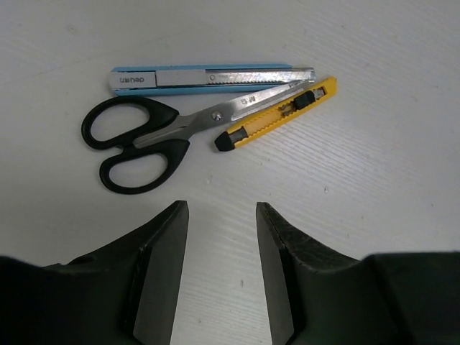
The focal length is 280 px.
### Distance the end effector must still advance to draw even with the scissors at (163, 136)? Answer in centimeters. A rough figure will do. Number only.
6

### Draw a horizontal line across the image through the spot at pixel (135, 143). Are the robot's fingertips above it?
No.

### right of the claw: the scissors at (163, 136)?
No.

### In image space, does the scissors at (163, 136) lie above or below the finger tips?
Above.

